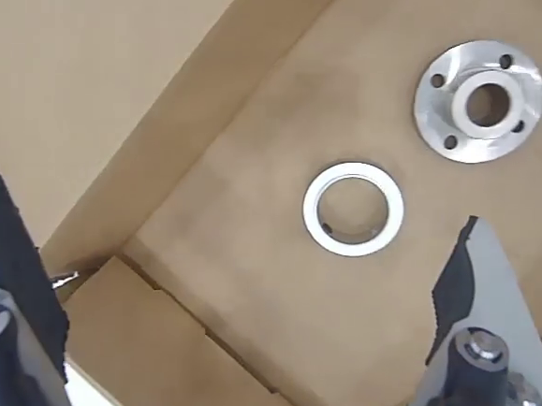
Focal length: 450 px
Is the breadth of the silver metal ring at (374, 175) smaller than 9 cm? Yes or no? yes
